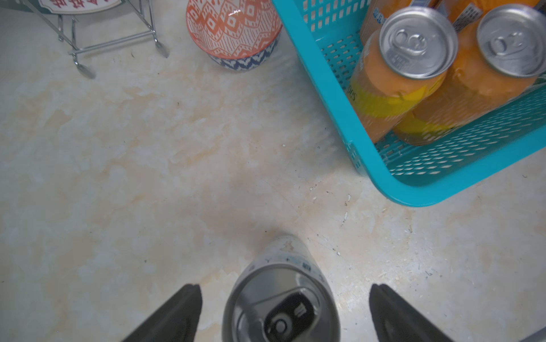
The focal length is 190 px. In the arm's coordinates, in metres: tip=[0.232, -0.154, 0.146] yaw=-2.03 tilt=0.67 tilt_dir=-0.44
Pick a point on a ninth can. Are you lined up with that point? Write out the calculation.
Ninth can: at (280, 296)
Where the gripper would land if it went straight down: (279, 288)
Gap right in the image ≈ 0.000 m
Gap up in the image ≈ -0.001 m
Image right, in the arm's axes = (cos(yaw), sin(yaw)) = (cos(-2.03), sin(-2.03)) = (-0.443, -0.896)
Image up, in the arm's axes = (-sin(yaw), cos(yaw)) = (0.896, -0.443)
Move = gap right × image right + gap up × image up = 0.000 × (-0.443, -0.896) + (-0.001) × (0.896, -0.443) = (-0.001, 0.000) m
Target = tip + move = (0.232, -0.154) + (-0.001, 0.000) = (0.231, -0.154) m
Length of the move = √((-0.001)² + 0.000²) = 0.001 m
Lined up (within 0.02 m)? 0.001 < 0.02, so yes
